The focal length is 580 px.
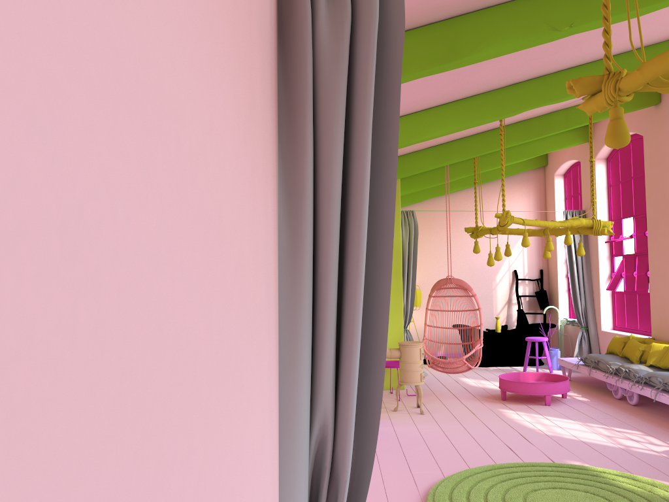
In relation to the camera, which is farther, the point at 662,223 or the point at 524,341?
the point at 524,341

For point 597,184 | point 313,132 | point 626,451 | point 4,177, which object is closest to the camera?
point 4,177

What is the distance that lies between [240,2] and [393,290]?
24.7ft

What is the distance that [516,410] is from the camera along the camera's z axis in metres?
6.97

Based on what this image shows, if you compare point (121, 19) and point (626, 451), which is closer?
point (121, 19)

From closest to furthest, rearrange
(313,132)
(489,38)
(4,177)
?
(4,177)
(313,132)
(489,38)

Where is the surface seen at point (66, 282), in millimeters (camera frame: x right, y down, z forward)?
(-165, 15, 357)

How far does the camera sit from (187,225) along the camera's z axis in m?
0.65

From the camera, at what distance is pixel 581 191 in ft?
34.9

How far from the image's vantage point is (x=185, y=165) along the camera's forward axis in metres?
0.65

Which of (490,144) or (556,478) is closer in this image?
(556,478)

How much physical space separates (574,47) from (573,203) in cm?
660

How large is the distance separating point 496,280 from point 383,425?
6216 mm

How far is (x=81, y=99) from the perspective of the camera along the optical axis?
0.38 meters

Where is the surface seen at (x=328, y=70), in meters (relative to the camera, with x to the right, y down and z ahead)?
(-0.02, -0.56, 1.74)

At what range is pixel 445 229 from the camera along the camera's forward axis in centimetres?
1177

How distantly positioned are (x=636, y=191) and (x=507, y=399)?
381 cm

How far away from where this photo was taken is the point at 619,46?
17.4 feet

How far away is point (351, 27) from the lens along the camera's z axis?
1801mm

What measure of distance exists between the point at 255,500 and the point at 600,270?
9484mm

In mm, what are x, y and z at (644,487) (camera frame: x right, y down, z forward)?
(2239, 1657, 4185)

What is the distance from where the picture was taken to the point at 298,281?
169 cm

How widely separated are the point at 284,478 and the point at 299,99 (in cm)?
110
